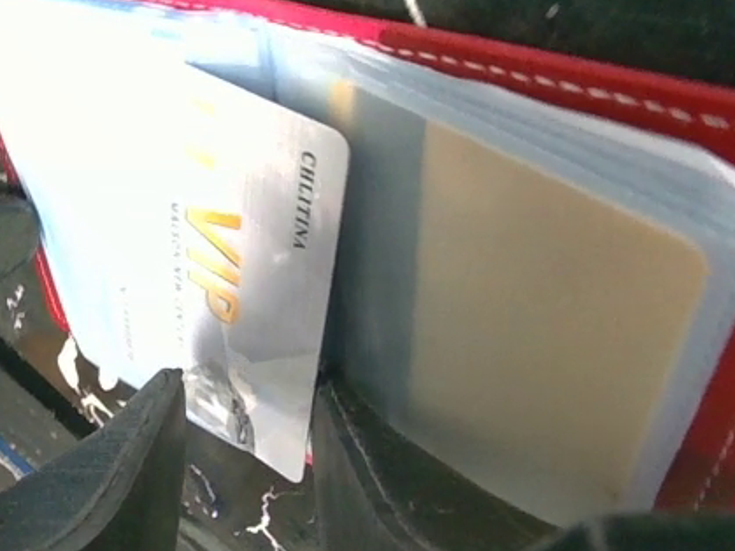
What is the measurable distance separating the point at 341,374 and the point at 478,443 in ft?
0.090

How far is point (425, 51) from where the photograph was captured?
10.1 centimetres

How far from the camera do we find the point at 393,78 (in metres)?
0.104

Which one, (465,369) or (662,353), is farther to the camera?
(465,369)

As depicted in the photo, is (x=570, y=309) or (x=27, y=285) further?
(x=27, y=285)

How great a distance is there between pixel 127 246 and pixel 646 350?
0.097m

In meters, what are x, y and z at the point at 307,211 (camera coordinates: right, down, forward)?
(-0.010, -0.010, 0.118)

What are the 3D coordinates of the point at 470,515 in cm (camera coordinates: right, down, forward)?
(1.0, 2.4, 8.0)

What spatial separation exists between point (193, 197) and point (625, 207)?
7.0 centimetres

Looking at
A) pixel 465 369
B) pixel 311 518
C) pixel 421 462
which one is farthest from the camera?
pixel 311 518

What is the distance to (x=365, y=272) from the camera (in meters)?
0.125

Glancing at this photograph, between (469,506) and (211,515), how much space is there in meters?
0.163

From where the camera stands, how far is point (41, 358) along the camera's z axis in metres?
0.231

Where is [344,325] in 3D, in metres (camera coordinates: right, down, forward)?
(-0.004, 0.009, 0.135)

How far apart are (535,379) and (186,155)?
66 mm

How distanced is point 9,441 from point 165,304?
0.202 meters

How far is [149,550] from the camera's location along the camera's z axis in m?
0.087

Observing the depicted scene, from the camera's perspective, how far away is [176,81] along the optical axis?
0.119 meters

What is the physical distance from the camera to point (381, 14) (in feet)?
0.336

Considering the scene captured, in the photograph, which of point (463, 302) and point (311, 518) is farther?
point (311, 518)

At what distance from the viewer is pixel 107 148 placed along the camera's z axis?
13.7 cm

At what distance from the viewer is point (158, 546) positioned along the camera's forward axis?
97 millimetres

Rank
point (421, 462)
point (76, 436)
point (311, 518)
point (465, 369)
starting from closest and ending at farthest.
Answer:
point (421, 462) → point (465, 369) → point (311, 518) → point (76, 436)
